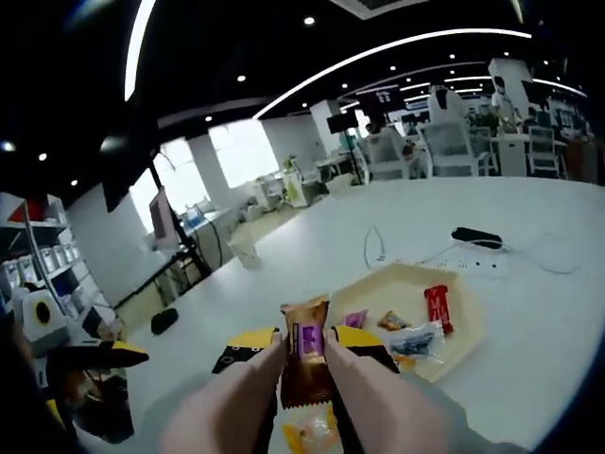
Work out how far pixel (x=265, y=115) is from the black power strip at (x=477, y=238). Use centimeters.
624.7 cm

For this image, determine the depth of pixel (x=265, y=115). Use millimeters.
5169 mm

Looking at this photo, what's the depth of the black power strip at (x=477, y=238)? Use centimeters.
28.2 cm

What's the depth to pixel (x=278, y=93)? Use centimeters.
394.5 cm

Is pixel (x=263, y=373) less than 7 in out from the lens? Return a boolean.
True

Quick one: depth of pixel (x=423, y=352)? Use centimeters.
16.3 cm

